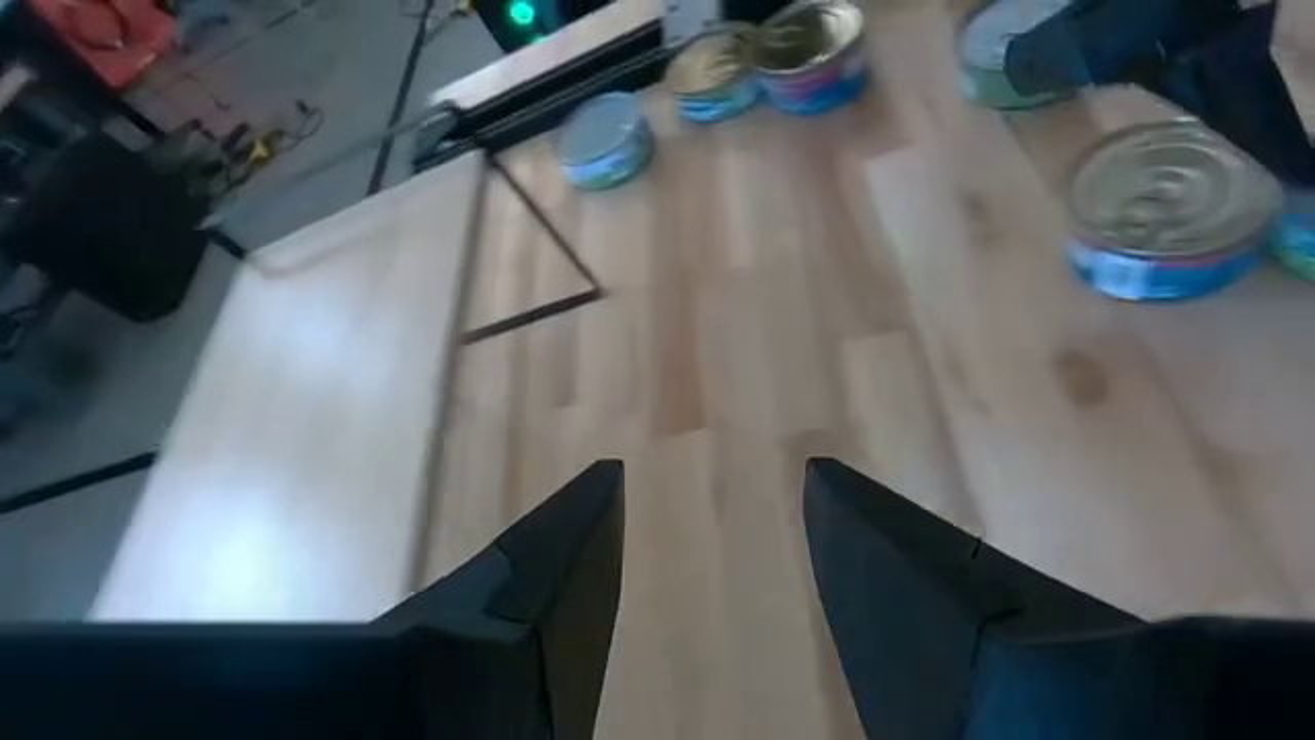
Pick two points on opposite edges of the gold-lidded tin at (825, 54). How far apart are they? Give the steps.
True size ≈ 7.8 cm
Opposite edges: (755, 62), (864, 50)
Size in the image = sqrt((864 - 755)^2 + (62 - 50)^2) = 110 px
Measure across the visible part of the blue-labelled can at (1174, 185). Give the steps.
True size ≈ 8.8 cm
Opposite edges: (1174, 122), (1174, 299)
Size in the image = 299 - 122 = 177 px
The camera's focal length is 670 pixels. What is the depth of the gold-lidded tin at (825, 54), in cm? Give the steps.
Depth = focal length * true size / size in the image = 670 * 7.8 / 110 = 47.5 cm
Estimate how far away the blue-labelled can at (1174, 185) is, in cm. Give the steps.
Depth = focal length * true size / size in the image = 670 * 8.8 / 177 = 33.3 cm
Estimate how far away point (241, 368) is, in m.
0.377
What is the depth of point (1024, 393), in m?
0.330
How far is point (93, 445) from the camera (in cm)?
263.2
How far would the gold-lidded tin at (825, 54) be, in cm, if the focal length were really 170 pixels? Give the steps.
Depth = focal length * true size / size in the image = 170 * 7.8 / 110 = 12.1 cm
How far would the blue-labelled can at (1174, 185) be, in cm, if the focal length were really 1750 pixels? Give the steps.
Depth = focal length * true size / size in the image = 1750 * 8.8 / 177 = 87.0 cm
